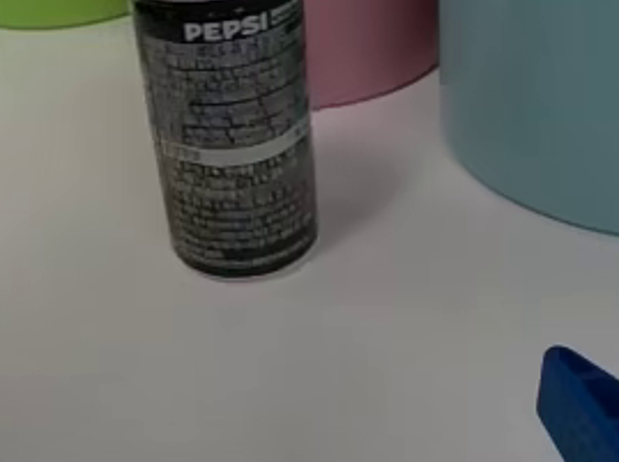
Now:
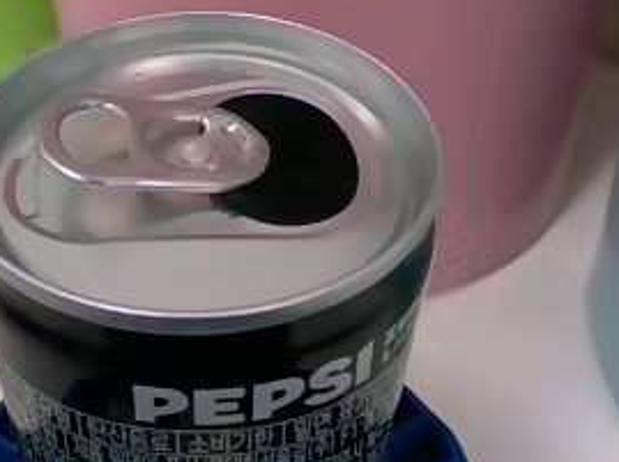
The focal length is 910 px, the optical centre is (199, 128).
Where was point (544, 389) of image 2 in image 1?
[400, 143]
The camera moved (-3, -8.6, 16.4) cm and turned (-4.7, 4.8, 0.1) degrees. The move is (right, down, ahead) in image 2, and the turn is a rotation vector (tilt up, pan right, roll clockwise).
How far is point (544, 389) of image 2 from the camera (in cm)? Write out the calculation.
Match in image 1: (400, 143)
Lens distortion: small
Without the rotation = (400, 143) rotated by (4.7, -4.8, -0.1) degrees = (322, 68)
Shift in y = 68 - 389 = -321 px
Pixels from centre = 68 - 128 = -60 px
Depth = (focal length · move down - pixels from centre · move ahead) / shift = (910 · (-8.6) - (-60) · 16.4) / (-321) = (-7826 - (-984)) / (-321) = -6842 / (-321) = 21.3 cm
